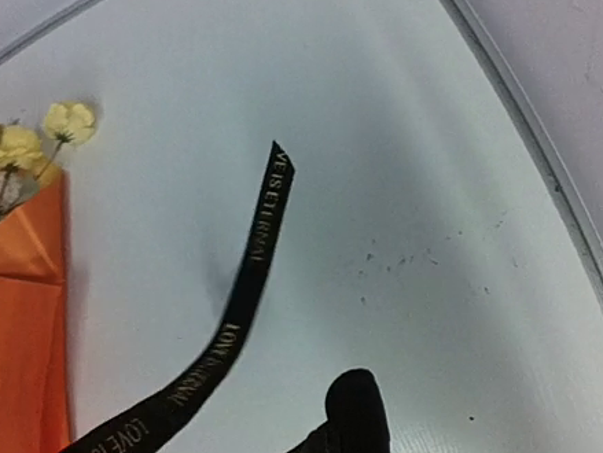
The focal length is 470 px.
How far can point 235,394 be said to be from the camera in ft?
1.18

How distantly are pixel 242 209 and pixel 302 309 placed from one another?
9.7 centimetres

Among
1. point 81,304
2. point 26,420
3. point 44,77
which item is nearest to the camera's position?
point 26,420

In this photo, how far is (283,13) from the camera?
0.43 m

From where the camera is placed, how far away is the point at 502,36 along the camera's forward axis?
36.2 centimetres

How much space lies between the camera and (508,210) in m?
0.35

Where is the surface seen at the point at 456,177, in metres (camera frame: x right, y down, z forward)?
(0.123, -0.038, 0.360)

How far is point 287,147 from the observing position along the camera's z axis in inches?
15.62

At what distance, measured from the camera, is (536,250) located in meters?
0.34

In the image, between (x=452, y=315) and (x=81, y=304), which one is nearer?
(x=452, y=315)

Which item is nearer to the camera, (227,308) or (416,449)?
(416,449)

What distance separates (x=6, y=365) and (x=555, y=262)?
18.67 inches

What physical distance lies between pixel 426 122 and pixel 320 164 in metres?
0.09

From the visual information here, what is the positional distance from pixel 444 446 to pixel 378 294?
0.423ft

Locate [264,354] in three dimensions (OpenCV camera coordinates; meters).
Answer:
(-0.030, 0.101, 0.362)

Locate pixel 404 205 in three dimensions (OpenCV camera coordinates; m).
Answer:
(0.081, -0.017, 0.365)

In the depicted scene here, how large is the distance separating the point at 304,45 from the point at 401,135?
0.13 metres

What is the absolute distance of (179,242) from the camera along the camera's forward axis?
0.40 m

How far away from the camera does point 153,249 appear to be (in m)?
0.40

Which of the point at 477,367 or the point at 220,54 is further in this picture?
the point at 220,54

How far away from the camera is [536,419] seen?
1.007 feet

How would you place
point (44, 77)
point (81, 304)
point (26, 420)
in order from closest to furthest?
1. point (26, 420)
2. point (81, 304)
3. point (44, 77)

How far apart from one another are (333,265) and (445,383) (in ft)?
0.41
